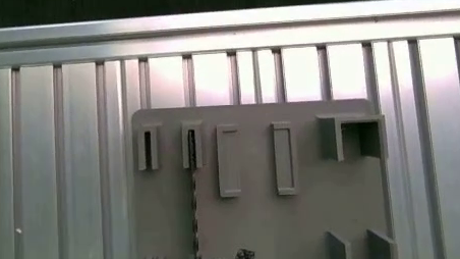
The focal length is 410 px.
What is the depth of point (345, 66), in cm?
36.0
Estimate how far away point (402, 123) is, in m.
0.357
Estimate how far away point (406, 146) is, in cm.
35.5
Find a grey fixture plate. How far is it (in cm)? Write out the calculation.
Location: (292, 190)
Endpoints: (136, 218), (388, 206)
Span in pixels = √((388 − 136)² + (218 − 206)²) = 252 px
Real span ≈ 22.1 cm
Depth = focal length × real span ÷ span in pixels = 410 × 22.1 ÷ 252 = 36.0 cm
